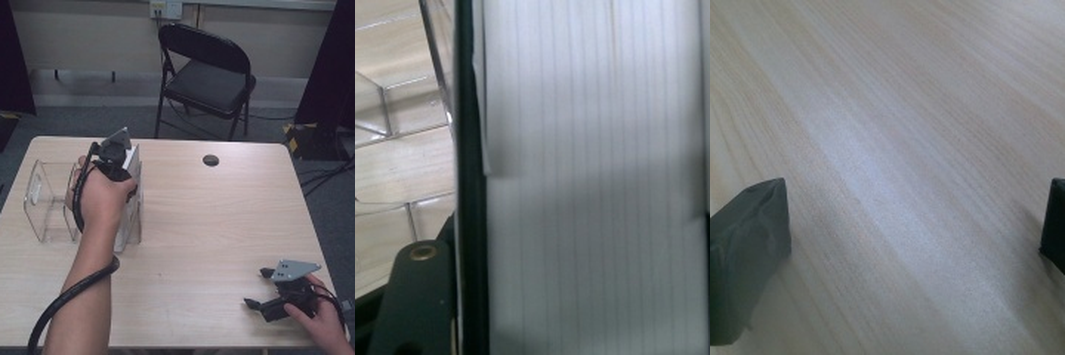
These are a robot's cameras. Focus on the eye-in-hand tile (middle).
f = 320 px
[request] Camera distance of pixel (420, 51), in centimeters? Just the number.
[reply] 26.1
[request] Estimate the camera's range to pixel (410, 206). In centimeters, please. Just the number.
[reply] 25.6
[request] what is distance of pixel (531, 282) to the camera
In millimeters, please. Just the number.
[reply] 61
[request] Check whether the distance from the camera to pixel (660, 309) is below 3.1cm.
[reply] No
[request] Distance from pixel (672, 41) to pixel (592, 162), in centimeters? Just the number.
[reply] 2.7
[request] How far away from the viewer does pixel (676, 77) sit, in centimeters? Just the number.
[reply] 6.0
